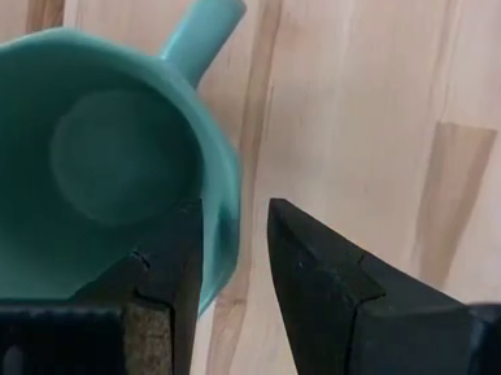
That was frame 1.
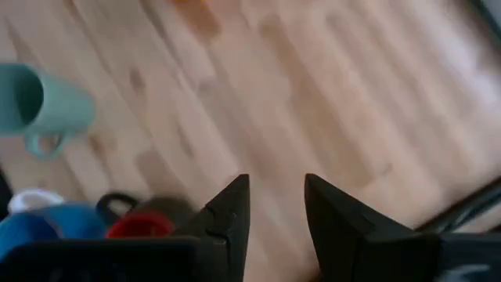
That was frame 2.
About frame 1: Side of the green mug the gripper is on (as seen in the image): right
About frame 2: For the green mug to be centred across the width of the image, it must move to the right.
